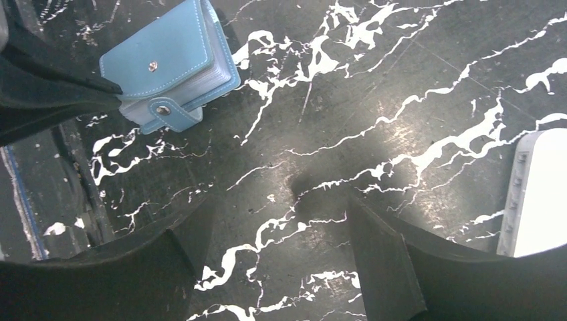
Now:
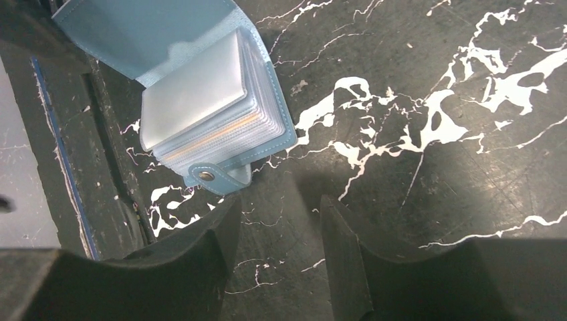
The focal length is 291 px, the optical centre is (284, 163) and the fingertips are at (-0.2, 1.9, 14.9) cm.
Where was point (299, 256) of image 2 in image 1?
[225, 177]
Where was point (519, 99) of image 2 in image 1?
[367, 39]
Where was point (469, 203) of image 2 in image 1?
[342, 114]
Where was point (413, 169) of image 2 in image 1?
[305, 94]
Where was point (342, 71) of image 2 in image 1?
[253, 27]
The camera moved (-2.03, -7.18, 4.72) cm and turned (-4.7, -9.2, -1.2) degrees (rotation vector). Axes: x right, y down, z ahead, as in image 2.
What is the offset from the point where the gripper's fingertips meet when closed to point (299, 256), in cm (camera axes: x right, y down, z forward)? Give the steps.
Match in image 1: (225, 177)
Lens distortion: small
Corrected for the turn = (225, 177) rotated by (4.7, 9.2, 1.2) degrees = (273, 152)
Parallax in y = 152 - 256 = -104 px
Pixels from centre = 152 - 163 = -11 px
Depth = (focal length * move down - pixels from centre * move ahead) / parallax = (291 * (-7.18) - (-11) * 4.72) / (-104) = (-2089.38 - (-51.92)) / (-104) = -2037.46 / (-104) = 19.6 cm
Right of the camera = (x - centre x) * depth / focal length = (299 - 284) * 19.6 / 291 = 1.0 cm
Down from the camera = (y - centre y) * depth / focal length = (256 - 163) * 19.6 / 291 = 6.3 cm
From the fingertips = (right, down, depth) - fingertips = (1.0, 6.3, 19.6) - (-0.2, 1.9, 14.9) = (1.2, 4.4, 4.7) cm
Between the fingers? no
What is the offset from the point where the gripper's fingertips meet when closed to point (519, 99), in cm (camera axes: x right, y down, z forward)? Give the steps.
Match in image 1: (367, 39)
Lens distortion: small
Corrected for the turn = (367, 39) rotated by (4.7, 9.2, 1.2) degrees = (428, 3)
Parallax in y = 3 - 99 = -96 px
Pixels from centre = 3 - 163 = -160 px
Depth = (focal length * move down - pixels from centre * move ahead) / parallax = (291 * (-7.18) - (-160) * 4.72) / (-96) = (-2089.38 - (-755.2)) / (-96) = -1334.18 / (-96) = 13.9 cm
Right of the camera: about 11.4 cm
Down from the camera: about -3.1 cm
From the fingertips = (right, down, depth) - fingertips = (11.4, -3.1, 13.9) - (-0.2, 1.9, 14.9) = (11.6, -5.0, -1.0) cm
Between the fingers? no
